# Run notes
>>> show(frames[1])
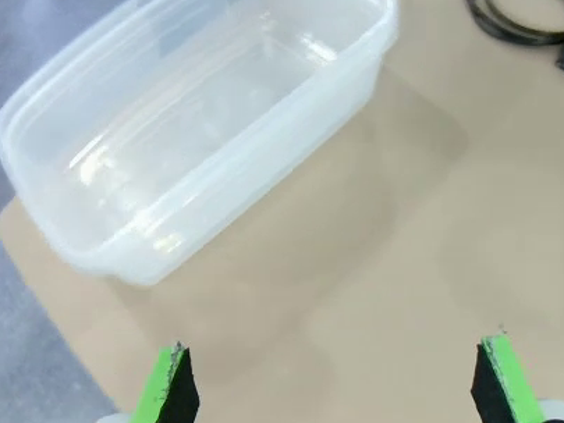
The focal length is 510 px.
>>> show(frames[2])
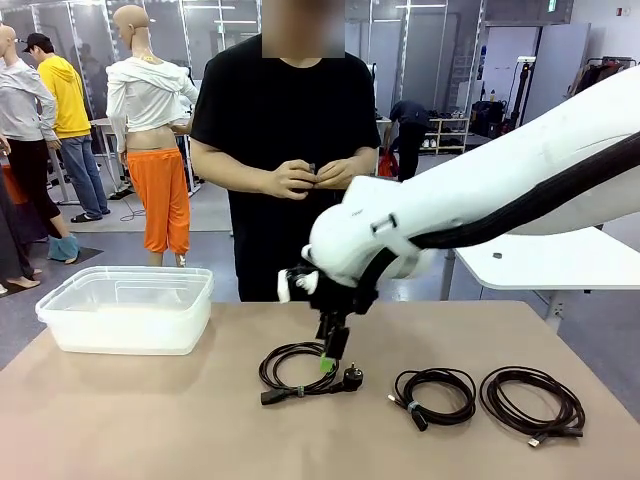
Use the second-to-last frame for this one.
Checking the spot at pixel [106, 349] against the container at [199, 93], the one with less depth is the spot at pixel [106, 349].
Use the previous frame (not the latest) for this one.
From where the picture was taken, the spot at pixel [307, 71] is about 20 inches away.
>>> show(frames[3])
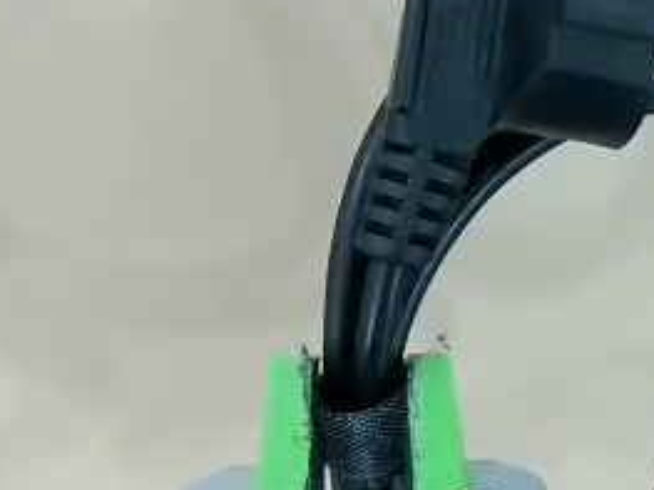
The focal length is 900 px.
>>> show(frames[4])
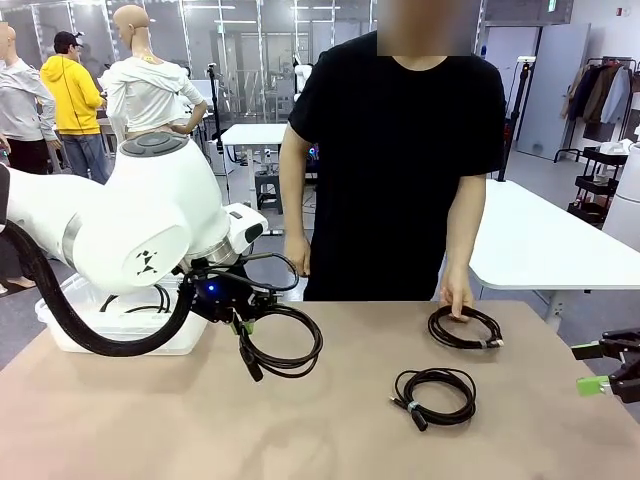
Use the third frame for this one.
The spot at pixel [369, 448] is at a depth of 6 inches.
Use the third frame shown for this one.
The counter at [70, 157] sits 12 inches from the camera.
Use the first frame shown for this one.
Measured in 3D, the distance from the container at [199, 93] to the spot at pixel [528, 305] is 15 inches.
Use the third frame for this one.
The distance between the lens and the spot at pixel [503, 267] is 13 inches.
